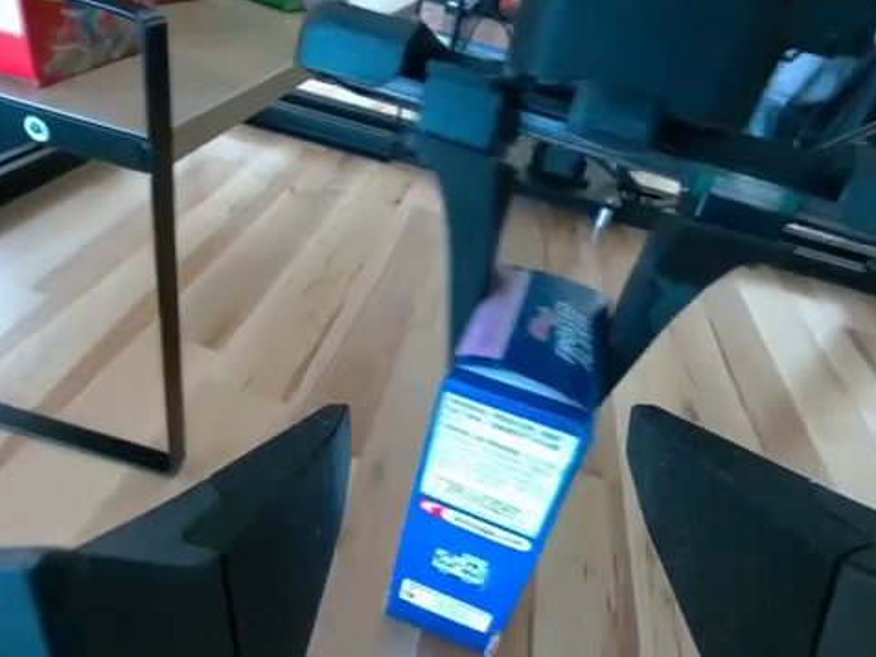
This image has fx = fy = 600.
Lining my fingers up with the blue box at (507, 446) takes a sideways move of 0.007 meters to the right.
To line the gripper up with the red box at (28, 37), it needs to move 0.133 meters to the left.
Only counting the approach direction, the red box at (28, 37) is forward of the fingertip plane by 0.095 meters.
